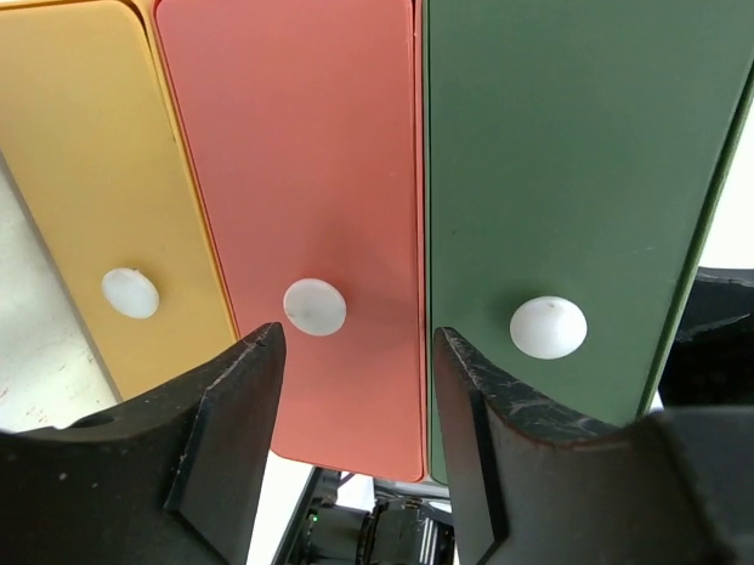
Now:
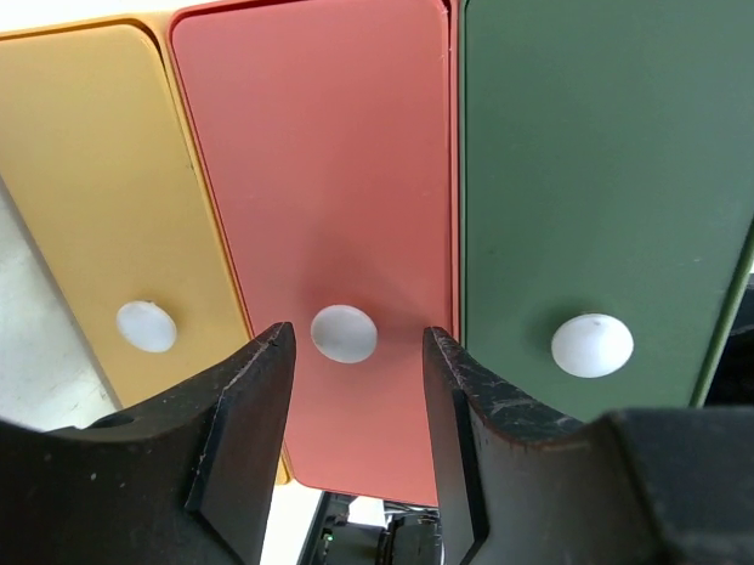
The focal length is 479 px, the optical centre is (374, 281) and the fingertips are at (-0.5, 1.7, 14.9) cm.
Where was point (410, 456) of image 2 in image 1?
[385, 429]
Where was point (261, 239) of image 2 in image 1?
[238, 213]
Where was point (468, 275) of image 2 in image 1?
[432, 254]
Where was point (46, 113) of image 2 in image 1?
[39, 83]
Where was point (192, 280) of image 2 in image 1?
[174, 249]
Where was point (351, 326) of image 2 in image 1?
[321, 300]
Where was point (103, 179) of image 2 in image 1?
[92, 149]
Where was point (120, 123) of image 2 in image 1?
[107, 95]
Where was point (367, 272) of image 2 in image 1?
[337, 248]
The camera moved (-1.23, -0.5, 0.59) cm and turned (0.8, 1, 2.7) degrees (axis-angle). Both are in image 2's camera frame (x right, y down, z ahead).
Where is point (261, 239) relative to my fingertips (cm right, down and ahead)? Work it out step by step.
Same point in image 1: (238, 213)
Lens distortion: small
With the camera's turn undone = (238, 213) rotated by (-0.8, -1, -2.7) degrees = (226, 226)
Disparity in x = 226 - 261 = -35 px
Pixels from centre = 226 - 374 = -148 px
Depth = (focal length * move right - pixels from centre * move ahead) / disparity = (479 * (-1.23) - (-148) * 0.59) / (-35) = (-589.17 - (-87.32)) / (-35) = -501.85 / (-35) = 14.3 cm
Right of the camera = (x - centre x) * depth / focal length = (261 - 374) * 14.3 / 479 = -3.4 cm
Down from the camera = (y - centre y) * depth / focal length = (239 - 281) * 14.3 / 479 = -1.3 cm
Offset = (right, down, depth) - fingertips = (-3.4, -1.3, 14.3) - (-0.5, 1.7, 14.9) = (-2.9, -3.0, -0.6) cm
Between the fingers? no
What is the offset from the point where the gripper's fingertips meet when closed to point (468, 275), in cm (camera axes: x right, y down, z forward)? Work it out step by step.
Same point in image 1: (432, 254)
Lens distortion: small
With the camera's turn undone = (432, 254) rotated by (-0.8, -1, -2.7) degrees = (422, 258)
Disparity in x = 422 - 468 = -46 px
Pixels from centre = 422 - 374 = 48 px
Depth = (focal length * move right - pixels from centre * move ahead) / disparity = (479 * (-1.23) - 48 * 0.59) / (-46) = (-589.17 - 28.32) / (-46) = -617.49 / (-46) = 13.4 cm
Right of the camera = (x - centre x) * depth / focal length = (468 - 374) * 13.4 / 479 = 2.6 cm
Down from the camera = (y - centre y) * depth / focal length = (275 - 281) * 13.4 / 479 = -0.2 cm
Offset = (right, down, depth) - fingertips = (2.6, -0.2, 13.4) - (-0.5, 1.7, 14.9) = (3.1, -1.9, -1.5) cm
Between the fingers? no
